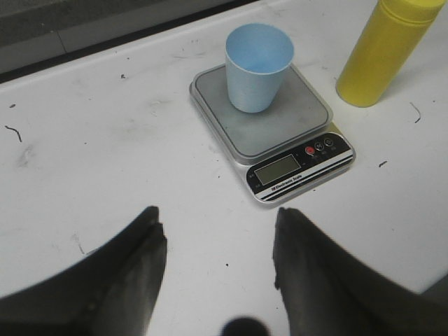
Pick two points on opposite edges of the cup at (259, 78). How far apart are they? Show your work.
Real span ≈ 10.0 cm
Edge pixels: (259, 23), (259, 111)
Apparent span = 111 − 23 = 88 px
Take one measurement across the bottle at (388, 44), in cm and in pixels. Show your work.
Real span ≈ 6.0 cm
Edge pixels: (364, 28), (406, 57)
Apparent span = √((406 − 364)² + (57 − 28)²) = 51 px
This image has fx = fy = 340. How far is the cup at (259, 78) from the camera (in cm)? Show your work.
Distance = focal length × real span / apparent span = 340 × 10.0 / 88 = 38.6 cm
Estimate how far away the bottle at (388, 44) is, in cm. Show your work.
Distance = focal length × real span / apparent span = 340 × 6.0 / 51 = 40.0 cm
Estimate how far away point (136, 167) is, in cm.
42.0
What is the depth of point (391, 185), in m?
0.428
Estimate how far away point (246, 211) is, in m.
0.398
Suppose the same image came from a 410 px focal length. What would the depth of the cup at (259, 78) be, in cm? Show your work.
Distance = focal length × real span / apparent span = 410 × 10.0 / 88 = 46.6 cm
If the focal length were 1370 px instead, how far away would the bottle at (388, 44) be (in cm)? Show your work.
Distance = focal length × real span / apparent span = 1370 × 6.0 / 51 = 161.2 cm
